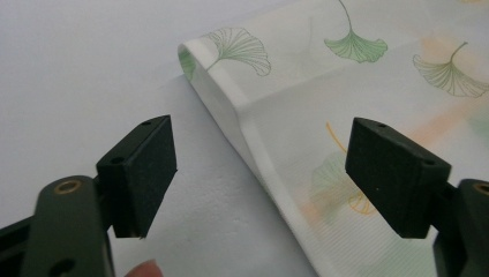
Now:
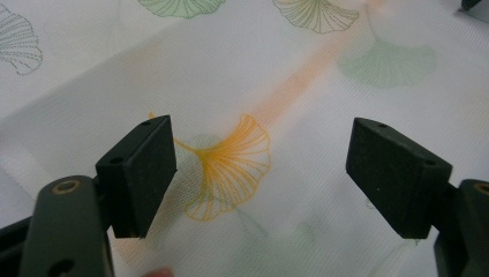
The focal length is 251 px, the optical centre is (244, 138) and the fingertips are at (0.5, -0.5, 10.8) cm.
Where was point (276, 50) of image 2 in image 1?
[416, 99]
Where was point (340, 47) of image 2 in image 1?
[471, 110]
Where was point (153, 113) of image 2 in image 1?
[329, 123]
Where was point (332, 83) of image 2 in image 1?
[463, 136]
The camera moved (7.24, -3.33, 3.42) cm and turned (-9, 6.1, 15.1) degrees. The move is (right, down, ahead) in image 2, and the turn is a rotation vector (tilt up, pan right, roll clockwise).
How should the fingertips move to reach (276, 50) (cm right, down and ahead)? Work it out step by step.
In image 1: (416, 99)
Lens distortion: small
With the camera's turn undone = (416, 99) rotated by (9, -6.1, -15.1) degrees = (366, 21)
Parallax in x = 366 - 276 = 90 px
Pixels from centre = 366 - 244 = 122 px
Depth = (focal length × move right - pixels from centre × move ahead) / parallax = (251 × 7.24 - 122 × 3.42) / 90 = (1817.24 - 417.24) / 90 = 1400 / 90 = 15.6 cm
Right of the camera = (x - centre x) × depth / focal length = (276 - 244) × 15.6 / 251 = 2.0 cm
Down from the camera = (y - centre y) × depth / focal length = (50 - 138) × 15.6 / 251 = -5.5 cm
From the fingertips = (right, down, depth) - fingertips = (2.0, -5.5, 15.6) - (0.5, -0.5, 10.8) = (1.5, -5.0, 4.8) cm
Would the fingertips close on that exact spot? no
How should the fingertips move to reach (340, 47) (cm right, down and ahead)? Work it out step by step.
In image 1: (471, 110)
Lens distortion: small
With the camera's turn undone = (471, 110) rotated by (9, -6.1, -15.1) degrees = (417, 20)
Parallax in x = 417 - 340 = 77 px
Pixels from centre = 417 - 244 = 173 px
Depth = (focal length × move right - pixels from centre × move ahead) / parallax = (251 × 7.24 - 173 × 3.42) / 77 = (1817.24 - 591.66) / 77 = 1225.58 / 77 = 15.9 cm
Right of the camera = (x - centre x) × depth / focal length = (340 - 244) × 15.9 / 251 = 6.1 cm
Down from the camera = (y - centre y) × depth / focal length = (47 - 138) × 15.9 / 251 = -5.8 cm
From the fingertips = (right, down, depth) - fingertips = (6.1, -5.8, 15.9) - (0.5, -0.5, 10.8) = (5.6, -5.3, 5.1) cm
Would the fingertips close on that exact spot? no
